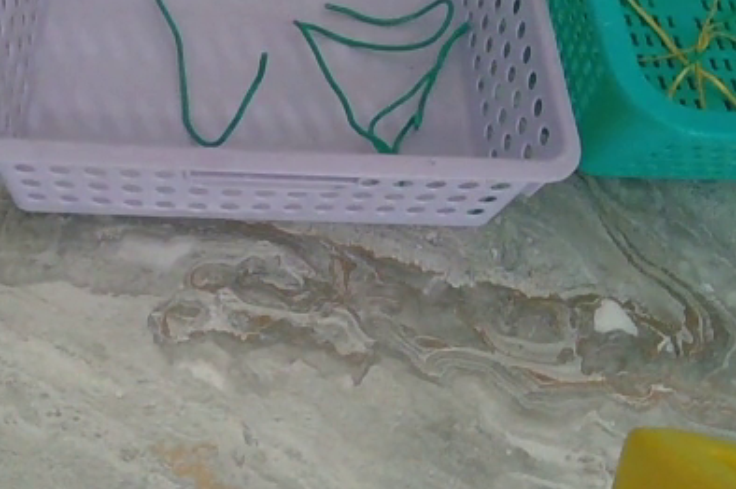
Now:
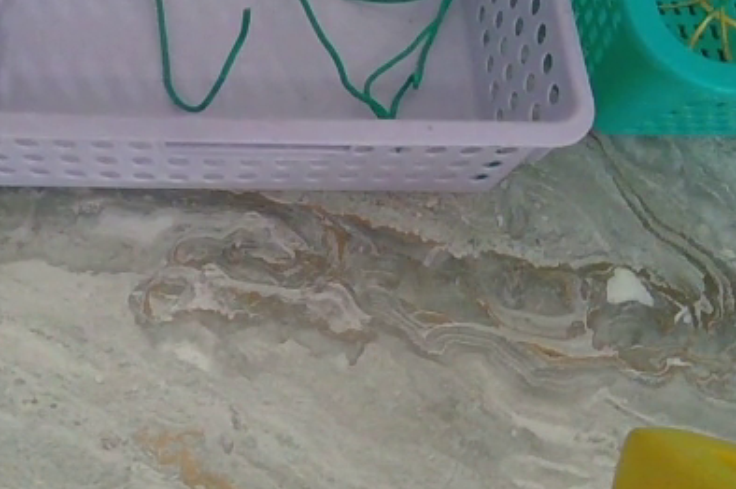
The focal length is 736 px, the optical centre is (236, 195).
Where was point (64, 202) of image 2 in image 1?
[88, 228]
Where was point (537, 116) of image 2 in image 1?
[528, 155]
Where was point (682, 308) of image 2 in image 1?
[665, 338]
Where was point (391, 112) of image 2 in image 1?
[394, 149]
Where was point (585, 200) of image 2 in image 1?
[574, 236]
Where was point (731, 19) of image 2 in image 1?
[706, 72]
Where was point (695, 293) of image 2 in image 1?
[677, 324]
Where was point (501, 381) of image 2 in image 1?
[496, 403]
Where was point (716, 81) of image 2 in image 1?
[690, 125]
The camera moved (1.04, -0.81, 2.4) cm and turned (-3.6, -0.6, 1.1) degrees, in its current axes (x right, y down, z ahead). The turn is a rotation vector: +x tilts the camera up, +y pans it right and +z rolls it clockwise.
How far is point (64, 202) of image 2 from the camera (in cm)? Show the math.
Same point in image 1: (88, 228)
Lens distortion: small
Corrected for the turn = (88, 228) rotated by (3.6, 0.6, -1.1) degrees = (96, 184)
Parallax in x = 96 - 64 = 32 px
Pixels from centre = 96 - 236 = -140 px
Depth = (focal length * move right - pixels from centre * move ahead) / parallax = (736 * 1.04 - (-140) * 2.4) / 32 = (765.44 - (-336)) / 32 = 1101.44 / 32 = 34.4 cm
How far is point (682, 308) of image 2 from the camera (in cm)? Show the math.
Same point in image 1: (665, 338)
Lens distortion: small
Corrected for the turn = (665, 338) rotated by (3.6, 0.6, -1.1) degrees = (673, 283)
Parallax in y = 283 - 308 = -25 px
Pixels from centre = 283 - 195 = 88 px
Depth = (focal length * move down - pixels from centre * move ahead) / parallax = (736 * (-0.81) - 88 * 2.4) / (-25) = (-596.16 - 211.2) / (-25) = -807.36 / (-25) = 32.3 cm
